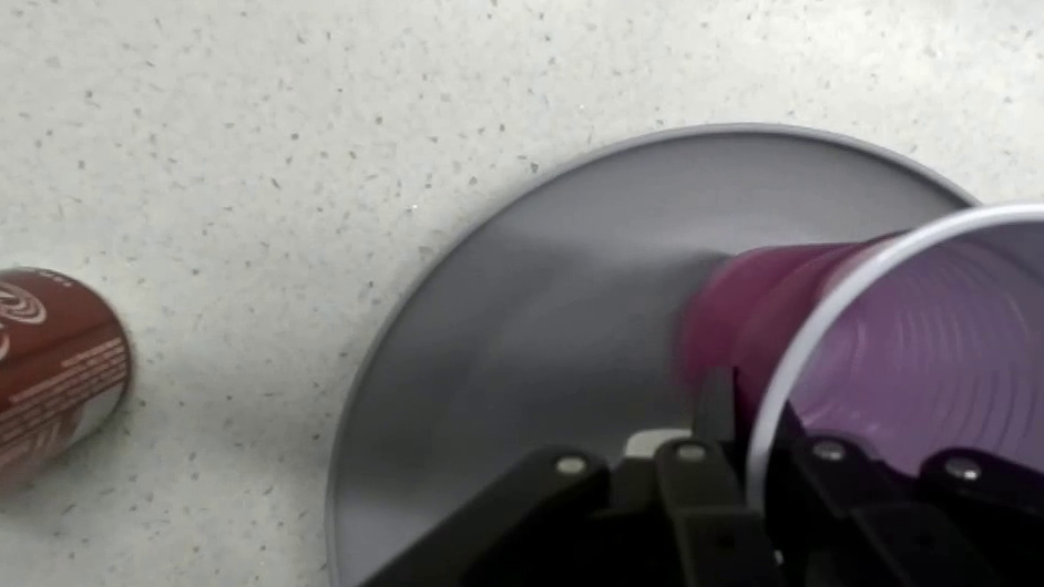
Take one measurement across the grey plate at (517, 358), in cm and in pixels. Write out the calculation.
Actual size ≈ 20.2 cm
Edge pixels: (328, 515), (835, 135)
Size in pixels = √((835 − 328)² + (515 − 135)²) = 634 px
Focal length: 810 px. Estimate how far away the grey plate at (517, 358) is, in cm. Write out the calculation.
Distance = focal length × actual size / size in pixels = 810 × 20.2 / 634 = 25.8 cm
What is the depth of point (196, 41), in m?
0.25
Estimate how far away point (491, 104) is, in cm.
25.5
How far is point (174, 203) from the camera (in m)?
0.25
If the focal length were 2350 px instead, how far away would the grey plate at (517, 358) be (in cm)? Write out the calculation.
Distance = focal length × actual size / size in pixels = 2350 × 20.2 / 634 = 74.9 cm
